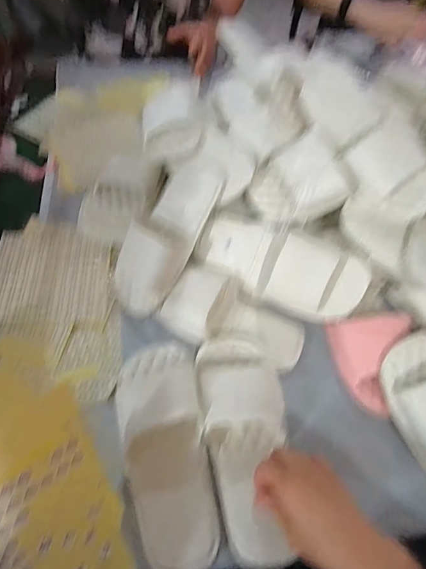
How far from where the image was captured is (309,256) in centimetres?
49.3

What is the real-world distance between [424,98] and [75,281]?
0.686m

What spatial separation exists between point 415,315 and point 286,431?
0.793ft

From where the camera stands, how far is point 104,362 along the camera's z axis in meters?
0.472

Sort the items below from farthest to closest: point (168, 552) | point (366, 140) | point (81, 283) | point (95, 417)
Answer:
point (81, 283) → point (366, 140) → point (95, 417) → point (168, 552)

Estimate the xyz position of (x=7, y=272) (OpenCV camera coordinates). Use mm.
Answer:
(-297, -17, 517)

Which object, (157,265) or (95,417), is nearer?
(95,417)

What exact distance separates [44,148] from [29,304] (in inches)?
13.04

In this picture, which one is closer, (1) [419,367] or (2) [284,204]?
(1) [419,367]

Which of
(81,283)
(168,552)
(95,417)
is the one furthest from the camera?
(81,283)

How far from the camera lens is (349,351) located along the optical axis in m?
0.474

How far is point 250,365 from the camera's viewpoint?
0.461 meters

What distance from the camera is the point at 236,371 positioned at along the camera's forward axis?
452 millimetres

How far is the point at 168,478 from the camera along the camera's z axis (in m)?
0.397

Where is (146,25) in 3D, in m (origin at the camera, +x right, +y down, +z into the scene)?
(-0.159, -0.614, 0.854)

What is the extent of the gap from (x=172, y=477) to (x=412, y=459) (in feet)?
0.904

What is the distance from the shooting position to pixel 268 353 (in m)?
0.474

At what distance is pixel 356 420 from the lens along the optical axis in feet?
1.456

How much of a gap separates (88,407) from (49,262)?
0.737 feet

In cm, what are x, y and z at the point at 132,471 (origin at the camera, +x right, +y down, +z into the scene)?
(-8.8, 20.5, 39.7)

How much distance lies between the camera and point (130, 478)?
393 millimetres

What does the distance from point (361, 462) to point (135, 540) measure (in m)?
0.265
